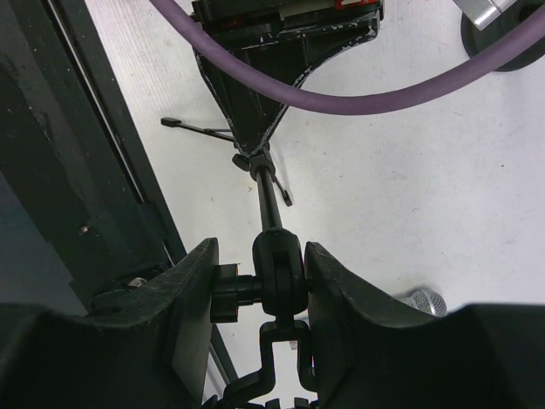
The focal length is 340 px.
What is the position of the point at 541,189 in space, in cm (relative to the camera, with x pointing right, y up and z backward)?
(36.9, 2.0, -47.1)

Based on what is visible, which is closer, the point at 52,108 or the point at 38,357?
the point at 38,357

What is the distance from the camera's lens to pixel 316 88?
393mm

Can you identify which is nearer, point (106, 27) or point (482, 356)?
point (482, 356)

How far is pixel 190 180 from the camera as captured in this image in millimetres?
423

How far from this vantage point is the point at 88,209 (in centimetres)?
42.5

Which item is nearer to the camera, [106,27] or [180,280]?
[180,280]

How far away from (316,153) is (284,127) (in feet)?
0.171

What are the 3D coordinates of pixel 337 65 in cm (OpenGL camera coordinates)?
(7.3, 15.6, -38.5)

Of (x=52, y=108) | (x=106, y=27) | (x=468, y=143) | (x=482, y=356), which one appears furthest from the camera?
(x=468, y=143)

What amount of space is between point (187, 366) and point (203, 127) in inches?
13.69

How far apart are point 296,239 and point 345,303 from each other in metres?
0.065

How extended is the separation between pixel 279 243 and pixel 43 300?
18.90 inches

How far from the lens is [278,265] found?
0.442 feet

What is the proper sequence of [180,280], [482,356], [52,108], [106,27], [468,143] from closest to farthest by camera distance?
[482,356] < [180,280] < [106,27] < [52,108] < [468,143]

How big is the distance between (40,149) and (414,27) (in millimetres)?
445

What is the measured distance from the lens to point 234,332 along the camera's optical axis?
20.69 inches

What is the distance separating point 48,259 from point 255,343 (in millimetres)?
320

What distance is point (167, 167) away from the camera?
1.357 ft

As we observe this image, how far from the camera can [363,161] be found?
17.03 inches

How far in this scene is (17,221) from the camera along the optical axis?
1.384 ft

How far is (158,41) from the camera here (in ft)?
1.178

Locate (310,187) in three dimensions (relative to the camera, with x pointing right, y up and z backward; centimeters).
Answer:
(4.9, 2.1, -44.1)
